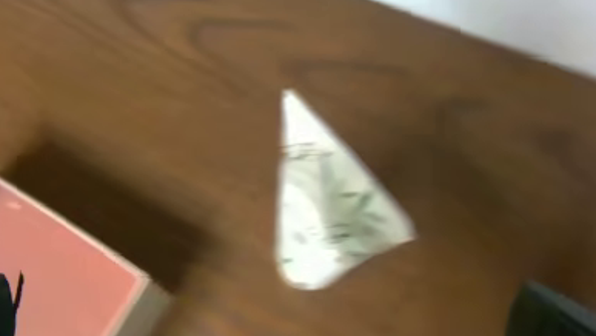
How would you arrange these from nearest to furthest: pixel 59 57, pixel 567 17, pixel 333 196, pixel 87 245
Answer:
1. pixel 333 196
2. pixel 87 245
3. pixel 567 17
4. pixel 59 57

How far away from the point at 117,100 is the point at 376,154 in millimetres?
233

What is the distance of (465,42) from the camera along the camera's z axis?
0.472 m

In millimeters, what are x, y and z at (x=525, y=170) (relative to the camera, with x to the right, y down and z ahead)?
(187, 1, 428)

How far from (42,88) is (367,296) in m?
0.335

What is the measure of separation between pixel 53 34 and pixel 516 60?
0.438 metres

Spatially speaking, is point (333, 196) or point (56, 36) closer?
point (333, 196)

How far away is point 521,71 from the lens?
463 mm

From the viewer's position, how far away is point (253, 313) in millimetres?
377

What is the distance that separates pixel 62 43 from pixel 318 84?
24.7 centimetres

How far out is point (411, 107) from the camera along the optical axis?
0.446 metres

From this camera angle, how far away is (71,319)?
1.202 feet

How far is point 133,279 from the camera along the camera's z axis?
378 mm

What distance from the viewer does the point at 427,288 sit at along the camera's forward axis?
38.9 centimetres

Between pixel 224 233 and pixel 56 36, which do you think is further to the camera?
pixel 56 36

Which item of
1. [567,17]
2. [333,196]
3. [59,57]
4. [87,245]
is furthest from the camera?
[59,57]

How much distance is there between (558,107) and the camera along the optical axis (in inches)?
17.76

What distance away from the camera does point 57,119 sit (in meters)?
0.426

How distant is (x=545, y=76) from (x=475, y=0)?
96 millimetres

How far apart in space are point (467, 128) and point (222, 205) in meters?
0.219

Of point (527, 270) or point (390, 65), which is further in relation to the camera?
point (390, 65)

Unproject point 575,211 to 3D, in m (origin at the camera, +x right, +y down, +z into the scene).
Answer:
(0.219, 0.034, 0.417)

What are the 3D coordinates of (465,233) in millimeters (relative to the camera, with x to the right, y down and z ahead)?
(130, 51, 406)
